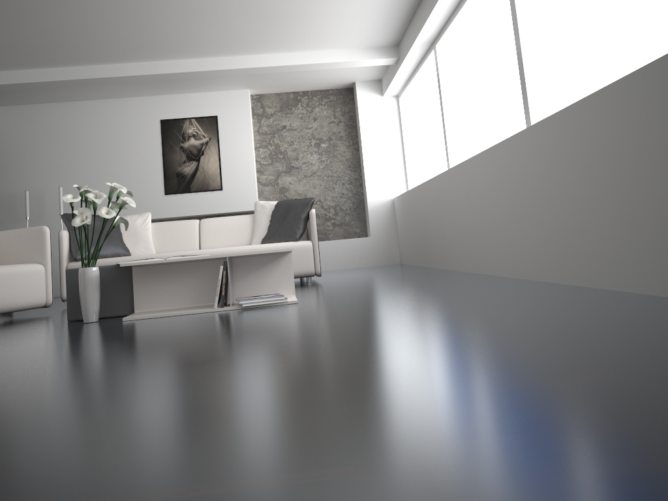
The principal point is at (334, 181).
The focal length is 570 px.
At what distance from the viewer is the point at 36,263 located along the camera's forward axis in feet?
13.9

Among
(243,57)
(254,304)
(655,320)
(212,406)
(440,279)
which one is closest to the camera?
(212,406)

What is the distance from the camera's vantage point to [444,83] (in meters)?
5.72

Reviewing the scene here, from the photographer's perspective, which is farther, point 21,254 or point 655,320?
point 21,254

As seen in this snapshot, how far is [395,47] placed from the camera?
21.4 feet

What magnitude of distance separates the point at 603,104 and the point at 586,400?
1797 millimetres

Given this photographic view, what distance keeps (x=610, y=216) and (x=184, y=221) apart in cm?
421

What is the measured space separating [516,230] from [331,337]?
1.99 m

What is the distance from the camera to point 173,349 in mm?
1968

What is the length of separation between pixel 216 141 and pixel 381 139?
2210mm

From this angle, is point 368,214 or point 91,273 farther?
point 368,214

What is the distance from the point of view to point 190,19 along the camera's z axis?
530 centimetres

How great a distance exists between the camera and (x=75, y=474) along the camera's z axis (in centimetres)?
85

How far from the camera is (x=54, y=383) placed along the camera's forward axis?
156 cm

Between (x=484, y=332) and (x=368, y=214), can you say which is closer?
(x=484, y=332)

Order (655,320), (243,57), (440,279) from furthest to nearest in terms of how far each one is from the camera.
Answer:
(243,57) > (440,279) > (655,320)

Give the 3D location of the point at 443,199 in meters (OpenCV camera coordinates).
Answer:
(0.99, 0.16, 5.16)

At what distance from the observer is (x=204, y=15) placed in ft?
17.2

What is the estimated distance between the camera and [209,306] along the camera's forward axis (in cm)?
339

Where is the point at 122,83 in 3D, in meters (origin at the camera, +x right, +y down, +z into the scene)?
(-2.56, -1.19, 6.97)

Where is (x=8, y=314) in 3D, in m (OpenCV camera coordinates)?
(-2.33, 0.95, 4.10)

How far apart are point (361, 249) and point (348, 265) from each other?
267 millimetres

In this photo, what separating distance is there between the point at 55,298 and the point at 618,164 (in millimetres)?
6429
